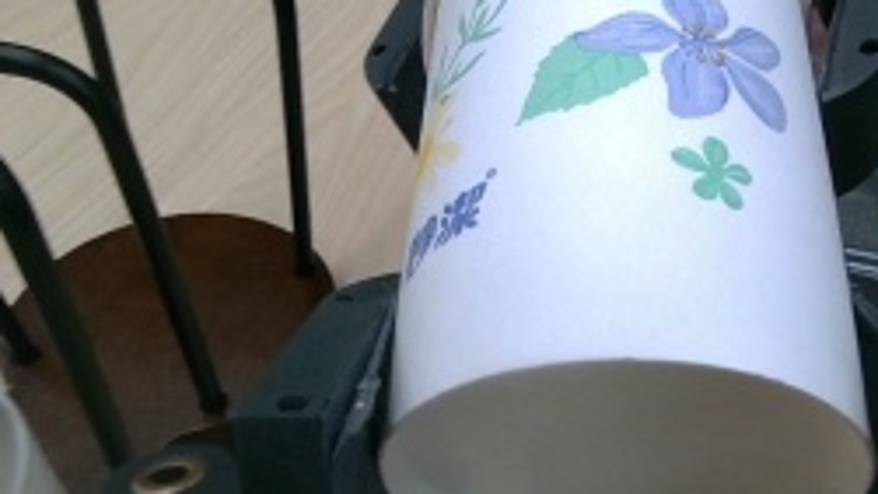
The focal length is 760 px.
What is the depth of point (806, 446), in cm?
7.0
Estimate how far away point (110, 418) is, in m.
0.178
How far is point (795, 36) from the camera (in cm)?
9.3
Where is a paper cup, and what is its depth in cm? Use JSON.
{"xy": [627, 432], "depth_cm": 6.9}
